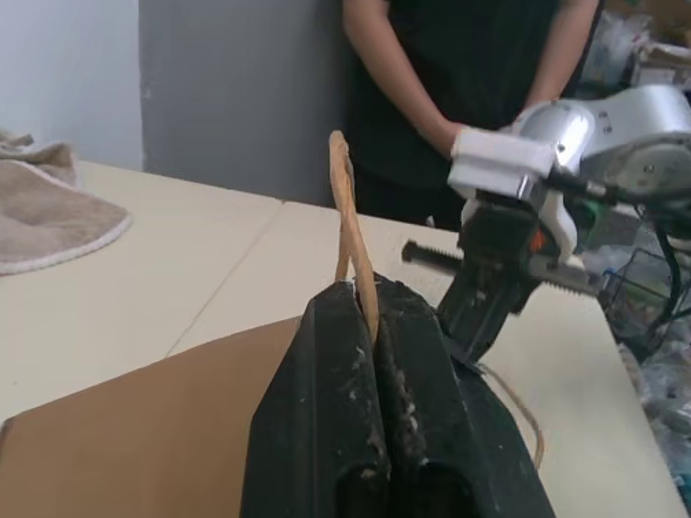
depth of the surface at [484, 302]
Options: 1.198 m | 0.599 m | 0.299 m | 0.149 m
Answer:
0.299 m
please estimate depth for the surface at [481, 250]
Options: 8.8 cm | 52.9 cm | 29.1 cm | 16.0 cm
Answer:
29.1 cm
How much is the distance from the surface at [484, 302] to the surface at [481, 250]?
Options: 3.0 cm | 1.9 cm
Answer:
3.0 cm
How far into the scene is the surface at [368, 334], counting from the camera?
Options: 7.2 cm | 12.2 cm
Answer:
7.2 cm
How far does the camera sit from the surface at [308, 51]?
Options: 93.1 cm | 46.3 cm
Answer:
93.1 cm
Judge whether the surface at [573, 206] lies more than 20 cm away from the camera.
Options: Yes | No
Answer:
Yes
